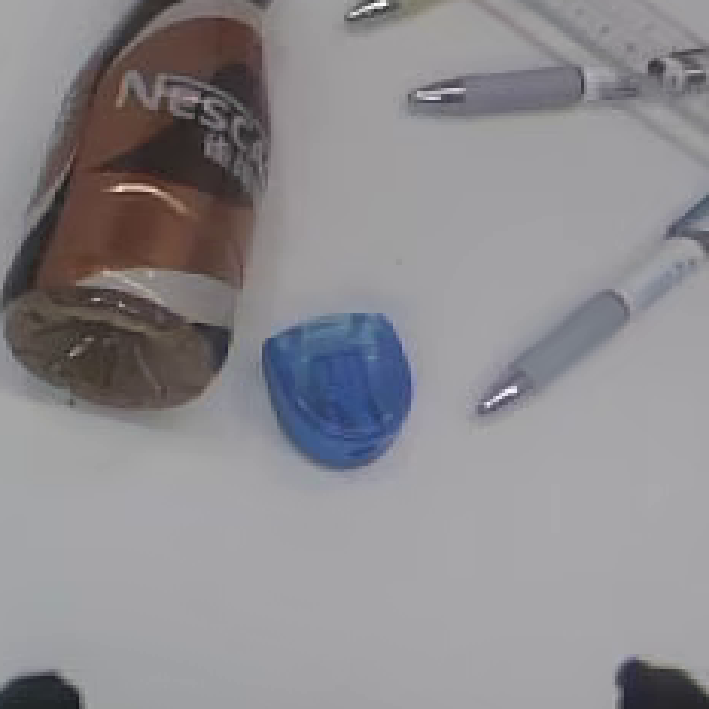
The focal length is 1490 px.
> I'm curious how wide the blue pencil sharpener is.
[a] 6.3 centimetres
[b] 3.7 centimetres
b
